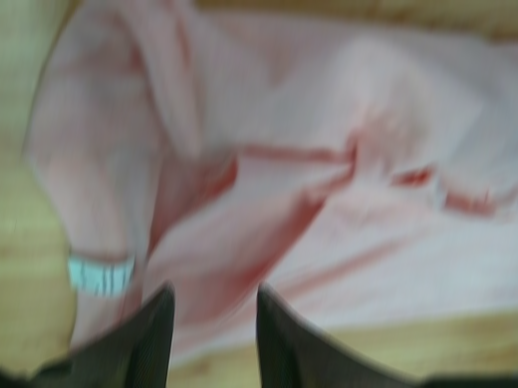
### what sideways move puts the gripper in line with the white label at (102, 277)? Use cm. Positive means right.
-6.0

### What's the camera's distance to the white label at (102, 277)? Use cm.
20.6

